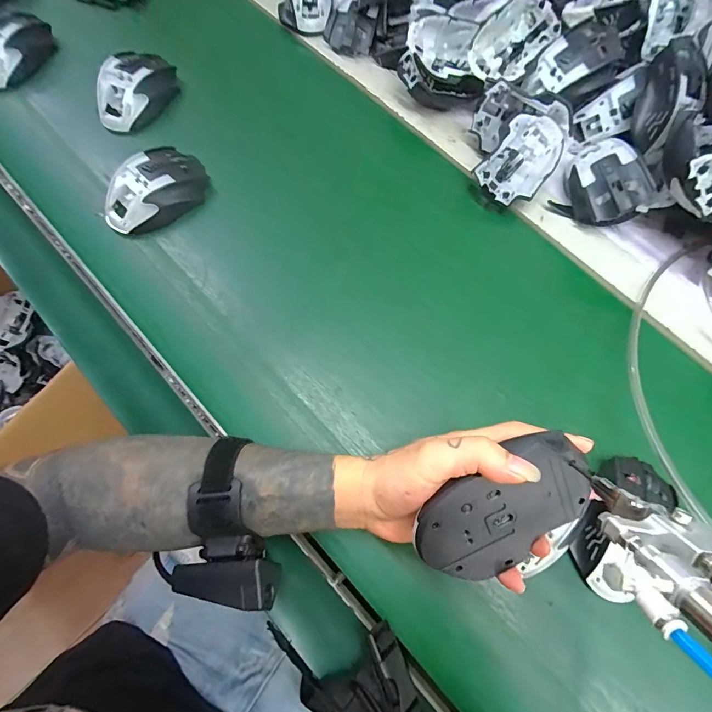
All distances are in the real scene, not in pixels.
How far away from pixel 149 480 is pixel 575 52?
1.927 ft

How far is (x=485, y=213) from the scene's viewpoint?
458mm

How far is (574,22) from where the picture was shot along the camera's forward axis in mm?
435

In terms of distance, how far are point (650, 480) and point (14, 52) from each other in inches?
33.19

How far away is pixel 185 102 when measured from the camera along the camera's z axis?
48.8 centimetres

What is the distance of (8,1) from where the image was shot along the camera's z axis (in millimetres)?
500

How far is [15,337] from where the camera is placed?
2.337 feet

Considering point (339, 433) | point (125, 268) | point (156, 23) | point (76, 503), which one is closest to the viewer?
point (76, 503)

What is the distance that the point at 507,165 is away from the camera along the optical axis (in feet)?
1.473

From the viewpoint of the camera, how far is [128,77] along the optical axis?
451mm

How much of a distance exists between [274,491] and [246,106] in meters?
0.484

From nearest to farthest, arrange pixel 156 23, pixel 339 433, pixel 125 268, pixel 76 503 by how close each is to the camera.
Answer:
1. pixel 76 503
2. pixel 339 433
3. pixel 125 268
4. pixel 156 23

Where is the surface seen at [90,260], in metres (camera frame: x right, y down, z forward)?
(-0.284, -0.102, 0.409)

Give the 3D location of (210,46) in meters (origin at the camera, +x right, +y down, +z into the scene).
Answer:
(-0.195, -0.415, 0.513)

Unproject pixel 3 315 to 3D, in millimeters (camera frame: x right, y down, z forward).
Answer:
(-643, -74, 696)

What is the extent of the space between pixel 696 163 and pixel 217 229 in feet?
1.548

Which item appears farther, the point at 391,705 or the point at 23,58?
the point at 23,58

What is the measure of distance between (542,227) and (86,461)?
0.490 meters

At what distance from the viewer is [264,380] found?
1.211 ft

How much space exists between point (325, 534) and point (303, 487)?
0.291ft

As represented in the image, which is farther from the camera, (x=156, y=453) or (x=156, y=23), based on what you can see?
(x=156, y=23)

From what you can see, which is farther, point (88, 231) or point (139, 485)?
point (88, 231)

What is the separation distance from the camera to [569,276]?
424mm
